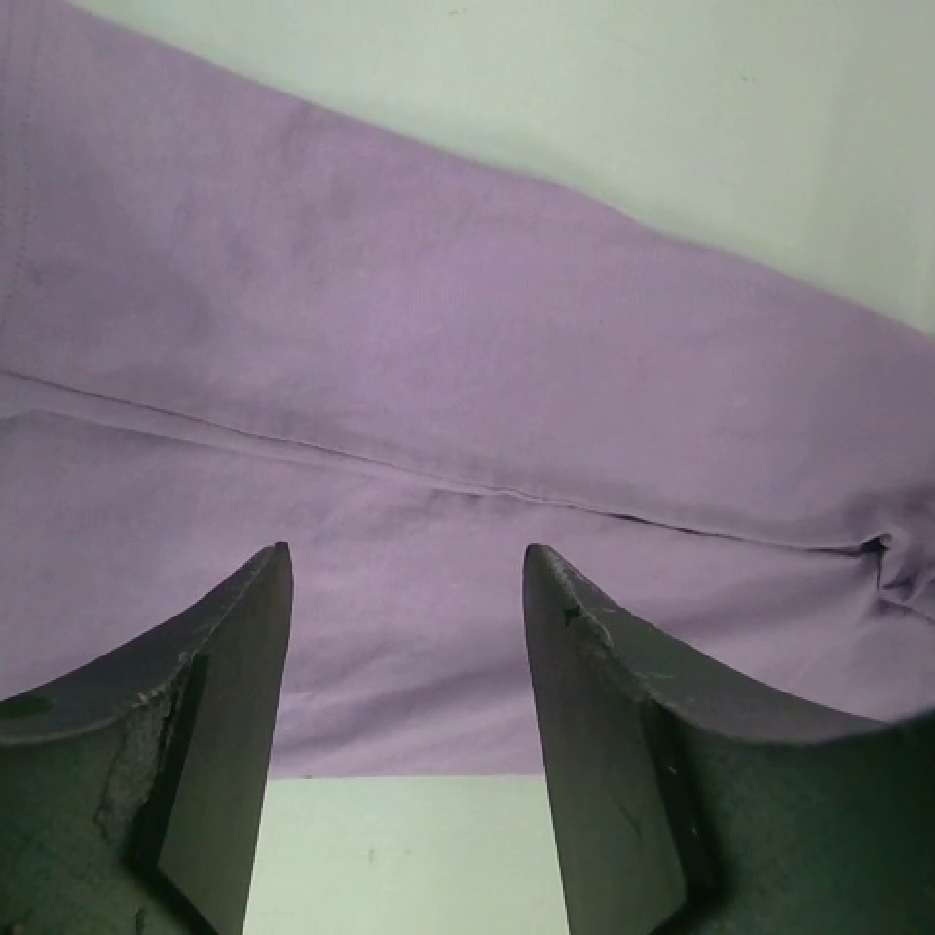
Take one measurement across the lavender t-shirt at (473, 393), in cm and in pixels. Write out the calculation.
Real size ≈ 22.3 cm
Edges: (408, 775), (512, 174)
Size in the image = √((512 - 408)² + (775 - 174)²) = 610 px
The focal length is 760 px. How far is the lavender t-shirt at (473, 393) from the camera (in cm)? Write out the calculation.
Distance = focal length · real size / size in the image = 760 · 22.3 / 610 = 27.8 cm
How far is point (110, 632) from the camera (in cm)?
23.4
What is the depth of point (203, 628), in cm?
10.1
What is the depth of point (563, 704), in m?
0.112
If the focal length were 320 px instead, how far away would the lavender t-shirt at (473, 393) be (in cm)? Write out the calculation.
Distance = focal length · real size / size in the image = 320 · 22.3 / 610 = 11.7 cm
